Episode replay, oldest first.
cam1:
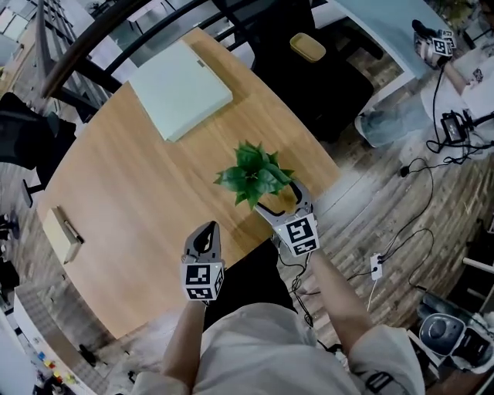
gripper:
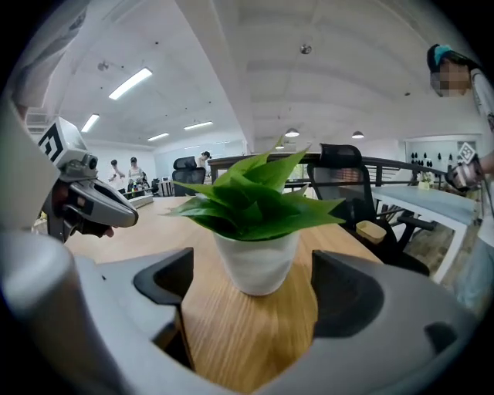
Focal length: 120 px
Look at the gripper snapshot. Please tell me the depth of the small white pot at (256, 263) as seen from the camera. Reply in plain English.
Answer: The camera is 0.1 meters from the small white pot at (256, 263).
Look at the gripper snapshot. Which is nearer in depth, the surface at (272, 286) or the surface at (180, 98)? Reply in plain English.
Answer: The surface at (272, 286), it seems.
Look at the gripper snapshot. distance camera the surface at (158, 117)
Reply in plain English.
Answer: Estimated at 3.6 meters.
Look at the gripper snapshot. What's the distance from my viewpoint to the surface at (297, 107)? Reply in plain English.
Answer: 3.8 meters, roughly.
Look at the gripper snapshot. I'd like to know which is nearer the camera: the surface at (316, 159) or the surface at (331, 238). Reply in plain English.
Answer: Looks like the surface at (331, 238).
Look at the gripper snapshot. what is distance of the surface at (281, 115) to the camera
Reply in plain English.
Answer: I'd say 4.5 meters.
